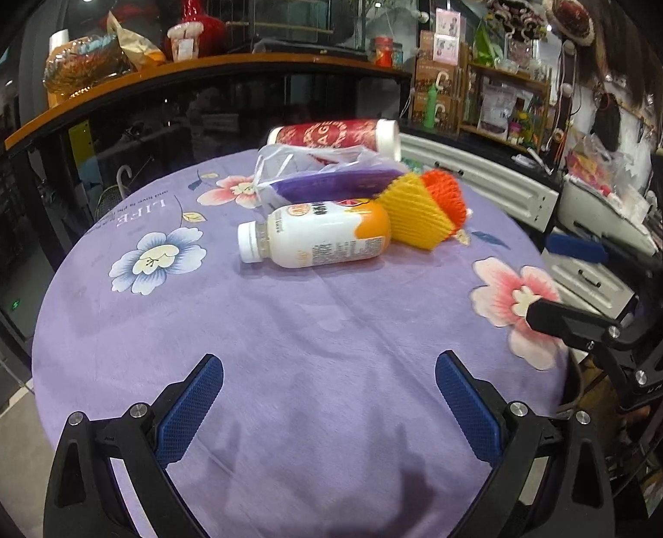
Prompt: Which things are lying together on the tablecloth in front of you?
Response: A white and orange bottle, a red container with a white lid, a clear plastic bag with something purple in it, and yellow and orange textured items.

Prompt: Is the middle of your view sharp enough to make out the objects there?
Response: Yes, the objects in the middle are clear and well lit enough to make out.

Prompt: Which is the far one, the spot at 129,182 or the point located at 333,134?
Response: the spot at 129,182

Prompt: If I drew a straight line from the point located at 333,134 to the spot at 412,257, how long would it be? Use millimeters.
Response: about 171 mm

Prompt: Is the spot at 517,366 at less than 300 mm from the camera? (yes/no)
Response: yes

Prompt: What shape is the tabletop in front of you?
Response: Round

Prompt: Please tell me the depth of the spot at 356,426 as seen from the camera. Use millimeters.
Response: about 144 mm

